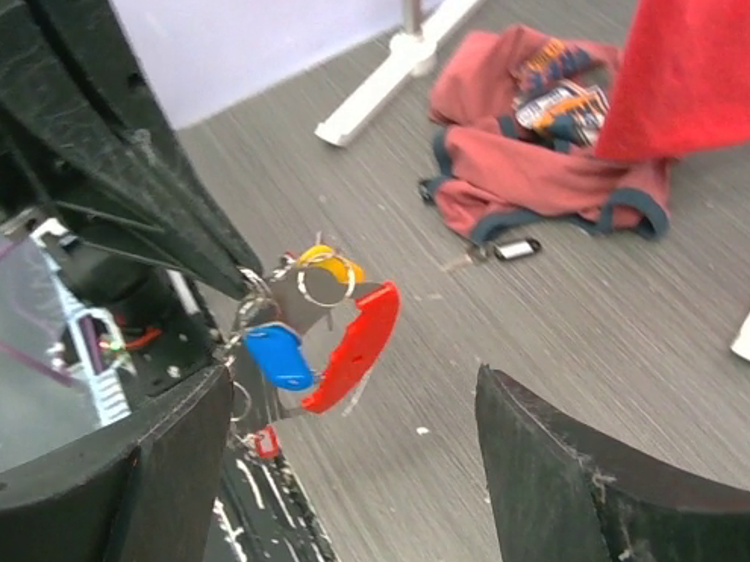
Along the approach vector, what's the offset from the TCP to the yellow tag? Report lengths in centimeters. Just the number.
8.8
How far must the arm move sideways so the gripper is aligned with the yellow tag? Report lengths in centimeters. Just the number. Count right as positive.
-0.8
